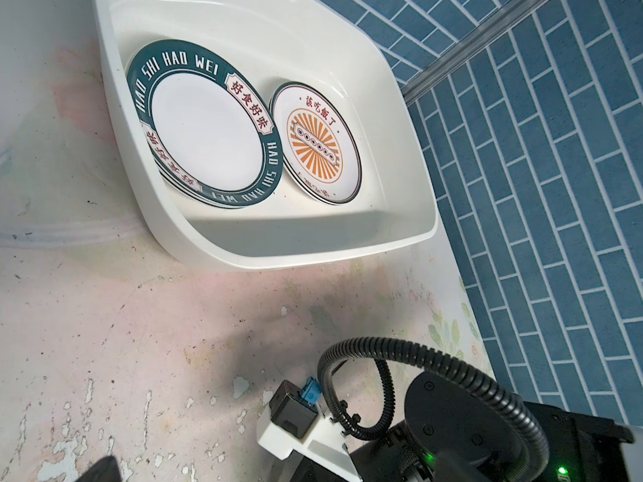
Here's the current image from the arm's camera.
the point at (x=235, y=82) camera depth: 39 cm
foreground pick, the point at (x=529, y=382) vs the point at (x=116, y=473): the point at (x=116, y=473)
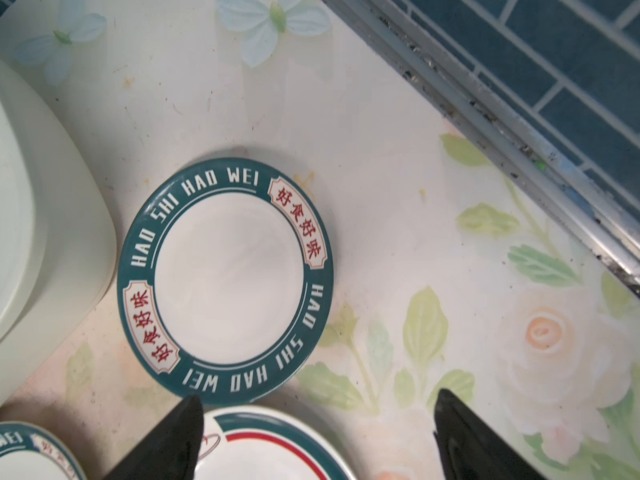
the point at (x=264, y=99) camera depth: 25 cm
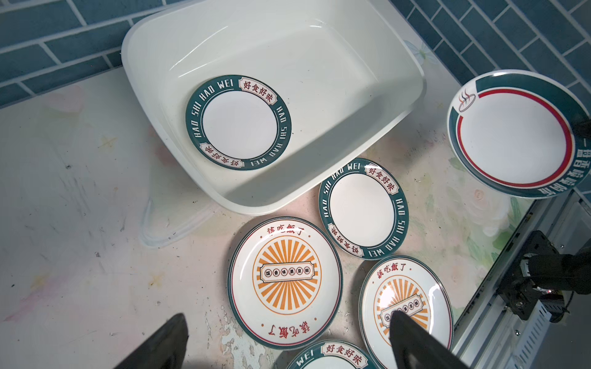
the point at (x=114, y=137) camera depth: 33 cm
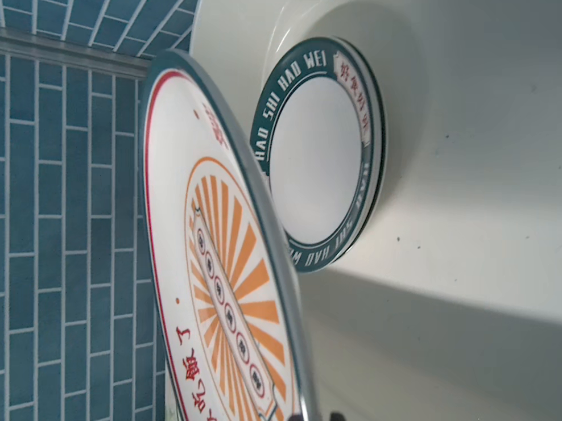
the point at (x=133, y=179) camera depth: 79 cm
